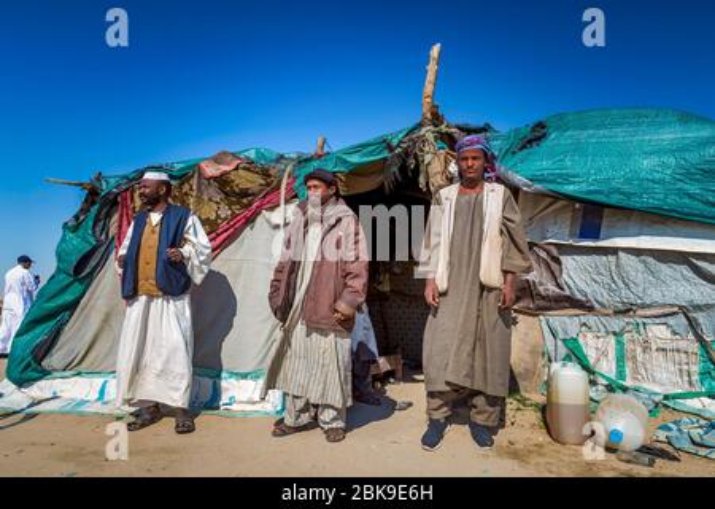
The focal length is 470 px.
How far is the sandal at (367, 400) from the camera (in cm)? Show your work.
Opposite edges: (353, 397), (381, 401)
Actual span ≈ 27.1 cm
Apparent span = sqrt((381 - 353)^2 + (401 - 397)^2) = 28 px
Depth = focal length * actual span / apparent span = 470 * 27.1 / 28 = 454.9 cm
